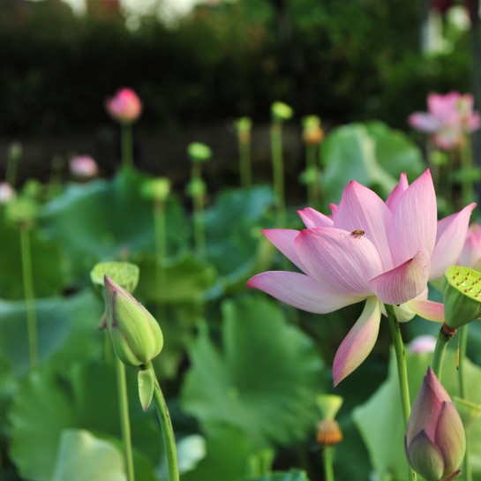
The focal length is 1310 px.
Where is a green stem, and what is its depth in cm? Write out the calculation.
Pixel: (30, 298)
Edges: (23, 224), (35, 371)
Apparent size = √((35 − 23)² + (371 − 224)²) = 147 px
Physical size ≈ 37.2 cm
Distance = focal length × physical size ÷ apparent size = 1310 × 37.2 ÷ 147 = 331.5 cm
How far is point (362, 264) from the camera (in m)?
1.592
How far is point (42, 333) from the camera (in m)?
3.467
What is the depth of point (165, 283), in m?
3.907
